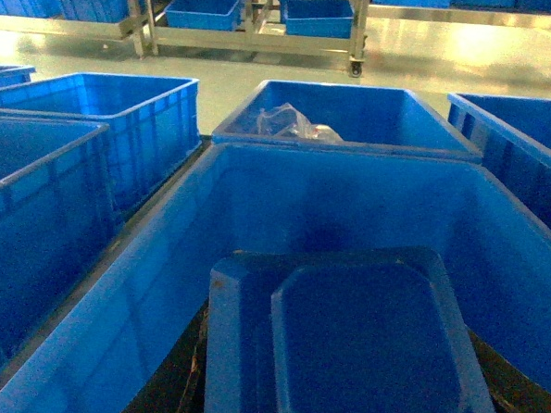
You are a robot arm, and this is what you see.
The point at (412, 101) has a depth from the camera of 780 millimeters.
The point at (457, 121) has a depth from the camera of 791 millimeters.
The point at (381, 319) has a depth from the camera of 64 millimeters.
